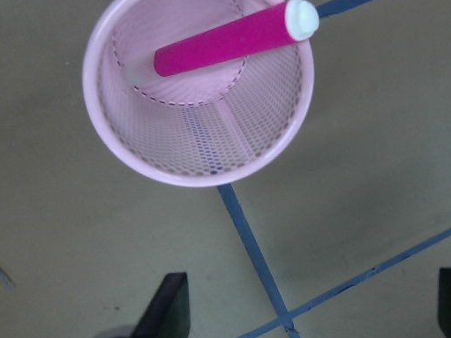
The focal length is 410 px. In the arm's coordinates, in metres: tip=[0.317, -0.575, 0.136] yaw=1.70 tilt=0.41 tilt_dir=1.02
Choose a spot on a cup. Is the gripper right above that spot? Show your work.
Cup: pixel (120, 145)
Spot straight below the gripper: (232, 147)
Offset right in the image ~ -0.063 m
Offset up in the image ~ 0.051 m
Image right, in the arm's axes = (cos(yaw), sin(yaw)) = (cos(1.70), sin(1.70)) = (-0.129, 0.992)
Image up, in the arm's axes = (-sin(yaw), cos(yaw)) = (-0.992, -0.129)
Move = offset right * image right + offset up * image up = -0.063 * (-0.129, 0.992) + 0.051 * (-0.992, -0.129) = (-0.042, -0.069) m
Goal = tip + move = (0.317, -0.575) + (-0.042, -0.069) = (0.275, -0.644) m
Length of the move = sqrt((-0.042)**2 + (-0.069)**2) = 0.081 m
Lined up (within 0.02 m)? 0.081 >= 0.02, so no
